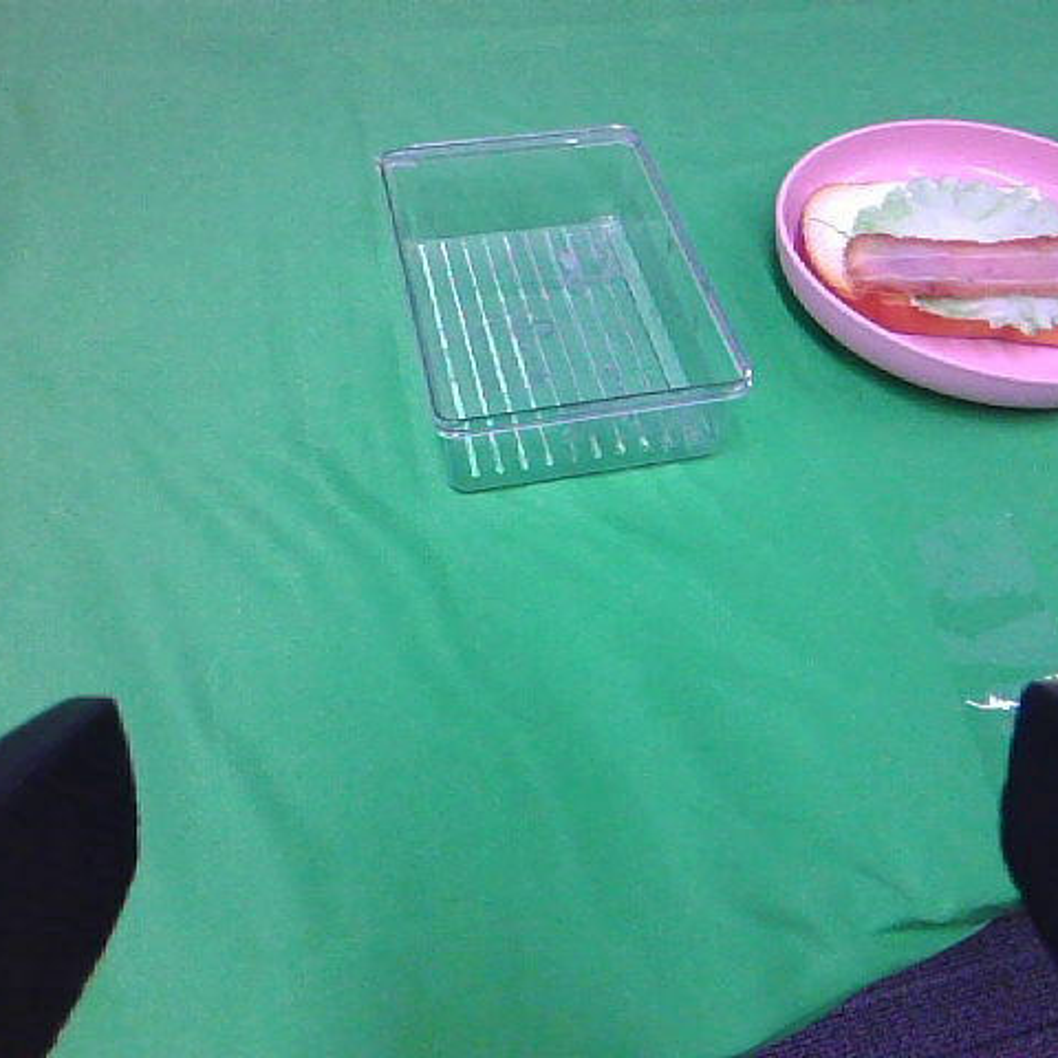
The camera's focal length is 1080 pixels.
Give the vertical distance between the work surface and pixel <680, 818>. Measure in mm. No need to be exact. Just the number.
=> 0
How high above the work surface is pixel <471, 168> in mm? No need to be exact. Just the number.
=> 36
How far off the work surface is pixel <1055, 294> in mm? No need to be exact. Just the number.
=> 29
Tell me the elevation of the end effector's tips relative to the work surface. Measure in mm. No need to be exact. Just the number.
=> 251
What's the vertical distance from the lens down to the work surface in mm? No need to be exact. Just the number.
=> 364
